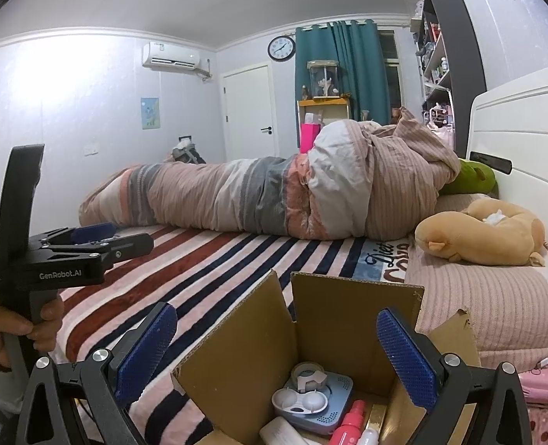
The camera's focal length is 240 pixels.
- Which is closest to the camera between the cardboard box near [236, 362] and the point at [180, 86]?
= cardboard box near [236, 362]
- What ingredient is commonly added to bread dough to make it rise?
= Yeast
- What is the direct line distance between the bed near [205, 268] and the point at [297, 42]? [m]
= 3.215
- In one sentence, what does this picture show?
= It shows a bedroom seen from a gripper held over an open cardboard box of small items, with a bed behind it.
- Straight-line distance, the point at [410, 287] to the cardboard box near [236, 362]? [m]
= 0.161
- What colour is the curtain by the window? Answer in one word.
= Teal
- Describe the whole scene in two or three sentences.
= This is a bedroom with light walls, where a bed with striped bedding has a rumpled comforter and a plush toy on it. An open container holding several small items sits in the foreground, with black gripper fingers on either side of it. A door, a wall clock, an air conditioner and a curtained window are in the background.
